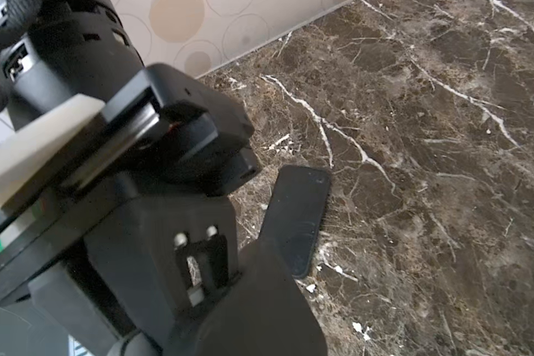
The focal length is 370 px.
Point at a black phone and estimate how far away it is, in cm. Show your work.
Position in the image: (299, 190)
Edges: (266, 212), (320, 226)
Size in the image = √((320 - 266)² + (226 - 212)²) = 56 px
Real size ≈ 7.4 cm
Distance from the camera = focal length · real size / size in the image = 370 · 7.4 / 56 = 48.9 cm
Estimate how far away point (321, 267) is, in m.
0.452
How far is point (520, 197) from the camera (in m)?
0.427
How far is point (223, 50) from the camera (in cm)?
76.8
